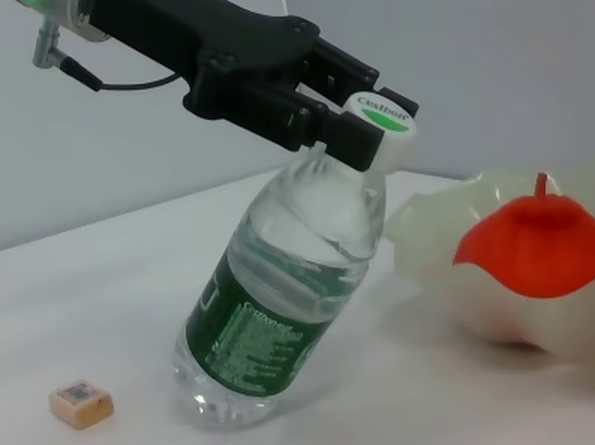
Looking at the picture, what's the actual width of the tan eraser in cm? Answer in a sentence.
That'd be about 3.2 centimeters.
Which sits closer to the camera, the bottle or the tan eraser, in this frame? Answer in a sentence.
The bottle is closer to the camera.
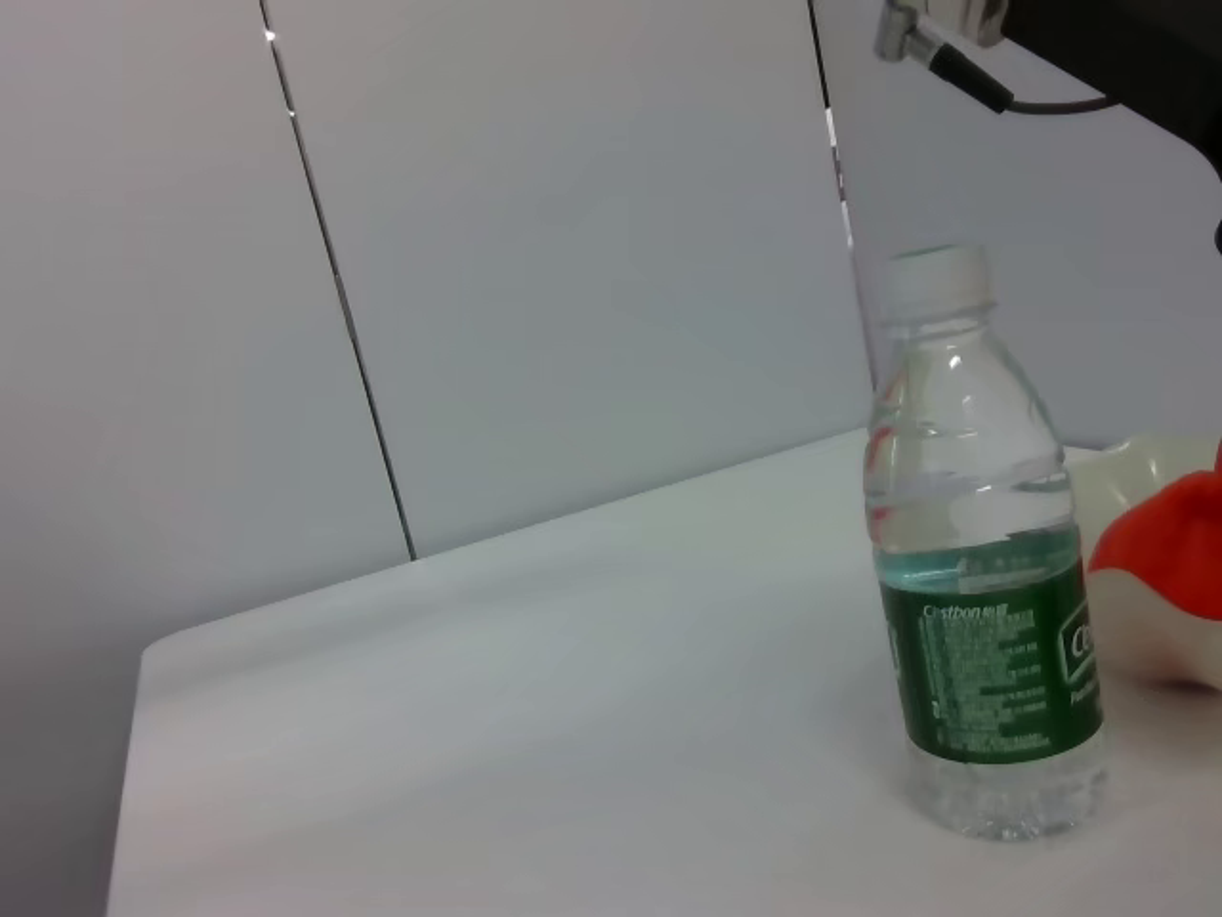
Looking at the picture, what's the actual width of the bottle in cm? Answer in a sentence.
That'd be about 5.7 centimeters.
